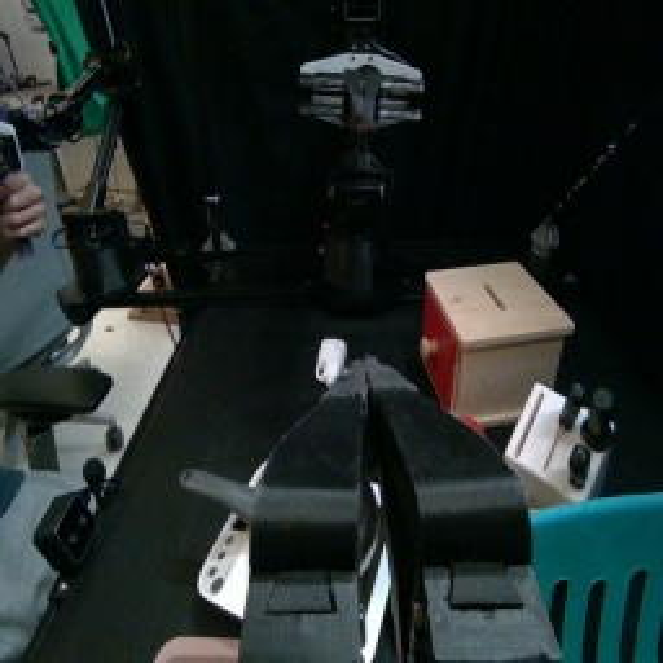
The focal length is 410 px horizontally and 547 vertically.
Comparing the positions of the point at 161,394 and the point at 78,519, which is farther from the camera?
the point at 161,394

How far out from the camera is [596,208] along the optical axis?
767mm

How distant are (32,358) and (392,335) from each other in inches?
47.06

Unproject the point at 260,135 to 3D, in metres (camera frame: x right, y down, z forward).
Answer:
(-0.160, -0.314, 0.875)

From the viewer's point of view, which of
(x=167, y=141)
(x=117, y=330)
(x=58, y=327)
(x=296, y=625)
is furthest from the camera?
(x=117, y=330)

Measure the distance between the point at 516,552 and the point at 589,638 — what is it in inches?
13.93

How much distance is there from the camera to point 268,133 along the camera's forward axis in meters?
0.872

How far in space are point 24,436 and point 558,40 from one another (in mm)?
1152

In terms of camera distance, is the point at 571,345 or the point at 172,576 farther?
the point at 571,345

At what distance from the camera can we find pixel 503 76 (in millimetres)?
809

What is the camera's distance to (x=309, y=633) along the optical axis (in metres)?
0.066

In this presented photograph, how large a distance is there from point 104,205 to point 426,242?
682 mm

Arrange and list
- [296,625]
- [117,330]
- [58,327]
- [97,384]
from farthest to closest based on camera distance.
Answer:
[117,330] → [58,327] → [97,384] → [296,625]

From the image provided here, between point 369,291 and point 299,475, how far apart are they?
2.311 feet

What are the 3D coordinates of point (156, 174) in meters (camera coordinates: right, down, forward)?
(-0.384, -0.252, 0.874)

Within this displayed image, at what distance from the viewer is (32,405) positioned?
0.696 metres

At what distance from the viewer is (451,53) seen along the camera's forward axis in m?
0.804

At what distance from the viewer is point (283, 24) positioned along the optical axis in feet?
2.614

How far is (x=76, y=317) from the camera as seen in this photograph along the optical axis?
31.01 inches

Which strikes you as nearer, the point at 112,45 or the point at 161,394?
the point at 161,394

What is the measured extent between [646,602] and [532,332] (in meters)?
0.235

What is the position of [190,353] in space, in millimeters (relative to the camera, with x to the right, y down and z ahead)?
(-249, 30, 700)

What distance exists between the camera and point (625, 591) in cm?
32.5
